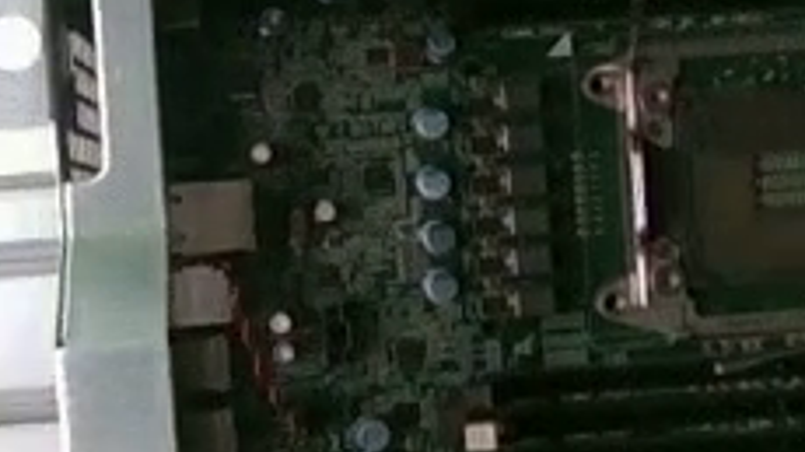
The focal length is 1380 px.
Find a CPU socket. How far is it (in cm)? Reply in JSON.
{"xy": [785, 155], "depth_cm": 35.2}
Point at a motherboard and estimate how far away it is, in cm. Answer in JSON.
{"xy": [754, 261], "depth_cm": 35.2}
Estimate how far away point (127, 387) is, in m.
0.203
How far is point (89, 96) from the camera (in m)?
0.218
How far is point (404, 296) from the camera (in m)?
0.352
